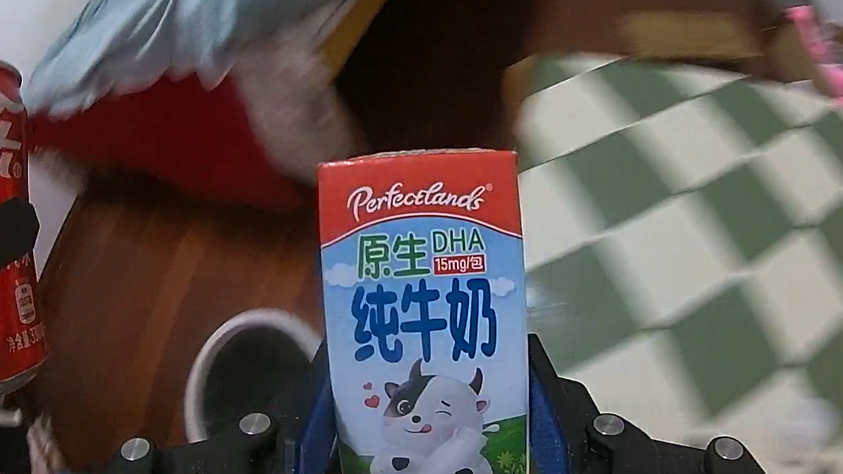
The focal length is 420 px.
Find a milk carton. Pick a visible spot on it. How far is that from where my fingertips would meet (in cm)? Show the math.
Where the fingertips would meet: pixel (434, 352), depth: about 12.9 cm
Milk carton: pixel (420, 232), depth: about 10.0 cm
Forward = object depth - fingertip depth = 10.0 - 12.9 = -2.9 cm
Right of the fingertips: about -0.3 cm
Down from the fingertips: about -3.7 cm
Total distance = sqrt(forward^2 + right^2 + down^2) = sqrt((-2.9)^2 + (-0.3)^2 + (-3.7)^2) = 4.7 cm
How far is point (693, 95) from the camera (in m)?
0.304
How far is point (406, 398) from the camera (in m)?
0.094
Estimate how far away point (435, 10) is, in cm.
121.0
